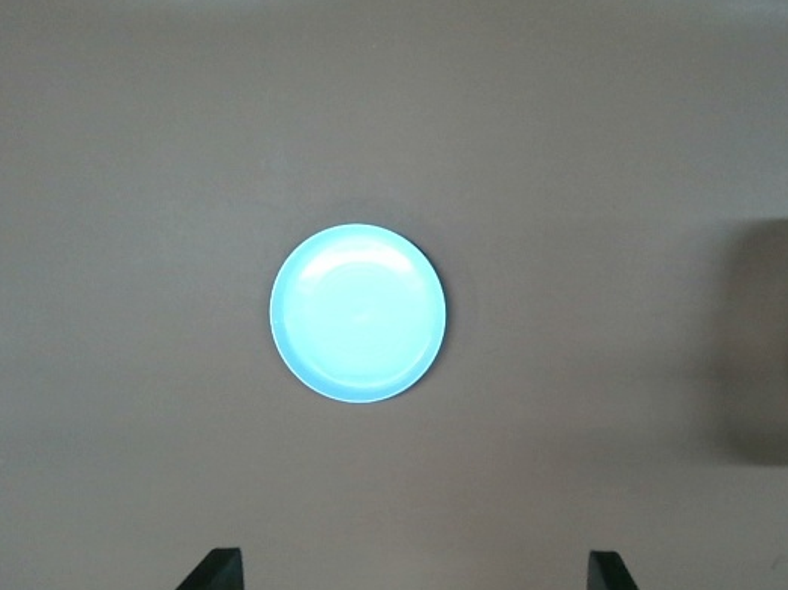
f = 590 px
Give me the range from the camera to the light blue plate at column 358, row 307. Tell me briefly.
Measured from the camera, the light blue plate at column 358, row 307 is 62.0 cm away.
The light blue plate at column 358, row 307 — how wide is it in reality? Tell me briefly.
The true width of the light blue plate at column 358, row 307 is 18.4 cm.
